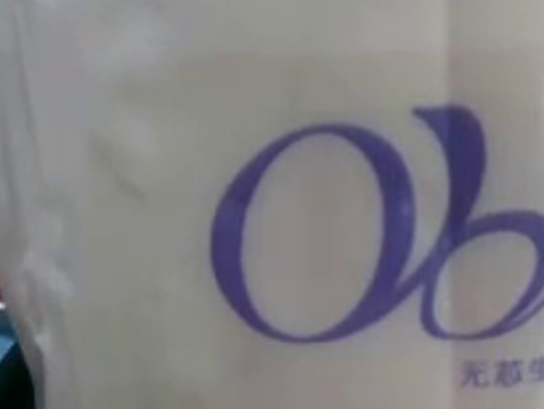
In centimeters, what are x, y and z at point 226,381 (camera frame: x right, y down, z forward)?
(-0.3, 1.4, 6.8)

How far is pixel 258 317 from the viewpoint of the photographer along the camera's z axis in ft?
0.216

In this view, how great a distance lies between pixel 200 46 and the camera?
0.062m

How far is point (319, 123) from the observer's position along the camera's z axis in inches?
2.42

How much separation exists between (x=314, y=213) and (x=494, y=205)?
1.3 cm

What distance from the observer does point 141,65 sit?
0.206ft

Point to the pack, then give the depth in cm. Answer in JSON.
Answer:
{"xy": [420, 189], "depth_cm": 6.2}

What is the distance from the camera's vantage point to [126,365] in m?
0.069

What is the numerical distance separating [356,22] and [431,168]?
11 mm

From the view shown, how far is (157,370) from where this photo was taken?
69mm

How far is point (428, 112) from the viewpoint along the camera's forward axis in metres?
0.061

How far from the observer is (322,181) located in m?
0.063

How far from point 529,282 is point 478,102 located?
0.046 ft

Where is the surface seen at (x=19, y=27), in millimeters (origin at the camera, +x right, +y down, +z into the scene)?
(-18, -12, 65)
